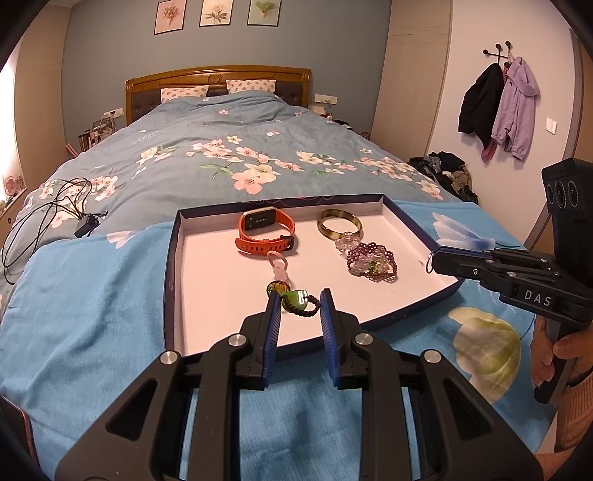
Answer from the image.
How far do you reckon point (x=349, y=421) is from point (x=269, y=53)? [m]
That's roughly 2.44 meters.

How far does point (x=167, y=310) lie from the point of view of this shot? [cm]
Approximately 15 centimeters.

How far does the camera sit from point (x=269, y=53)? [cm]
It's roughly 163 centimeters from the lens.

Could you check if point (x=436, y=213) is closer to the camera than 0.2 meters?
No

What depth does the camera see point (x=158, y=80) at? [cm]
I'd say 140 centimeters.

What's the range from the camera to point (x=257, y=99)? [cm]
The camera is 157 centimeters from point (x=257, y=99).

